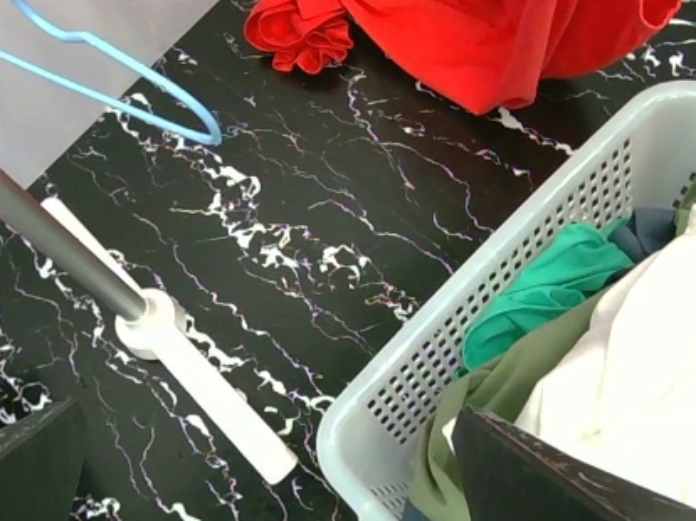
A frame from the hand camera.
how much left or right till im lined up with the basket at (641,162)
(in mm) Answer in a sentence. -> The side-to-side move that centers the gripper on the basket at (641,162) is 251 mm right.
Ignoring left-right and up-down, how far ahead of the fingers along the gripper's pointing direction is the basket at (641,162)? (in mm) Answer in a sentence. -> The basket at (641,162) lies ahead of the gripper tips, along the gripper axis, by 302 mm.
